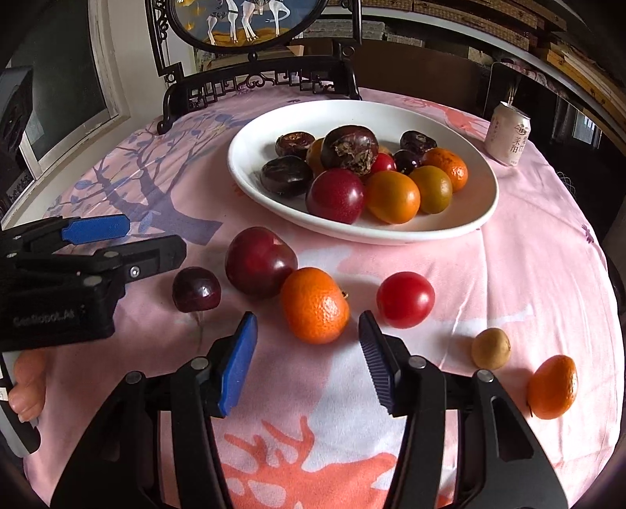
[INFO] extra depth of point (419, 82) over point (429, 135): 505 millimetres.
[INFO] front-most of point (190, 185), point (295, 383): Point (295, 383).
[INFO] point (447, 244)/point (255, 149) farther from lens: Point (255, 149).
